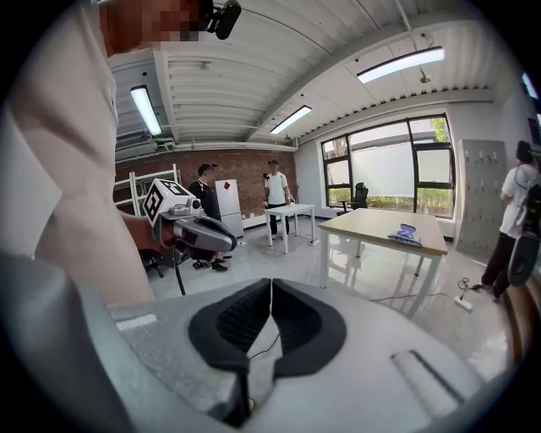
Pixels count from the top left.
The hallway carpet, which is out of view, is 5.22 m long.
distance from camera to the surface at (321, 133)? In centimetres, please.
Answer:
336 cm from the camera.
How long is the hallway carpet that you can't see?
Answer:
The hallway carpet is 5.22 m long.
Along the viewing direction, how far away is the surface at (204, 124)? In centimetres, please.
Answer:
It's about 230 cm away.
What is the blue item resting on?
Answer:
The wooden-topped table
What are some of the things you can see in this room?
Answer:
People, tables, windows, ceiling lights, a brick wall, an office chair
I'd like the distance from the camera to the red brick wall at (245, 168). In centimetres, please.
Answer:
Its depth is about 382 cm.
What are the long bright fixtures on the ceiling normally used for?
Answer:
Lighting the room
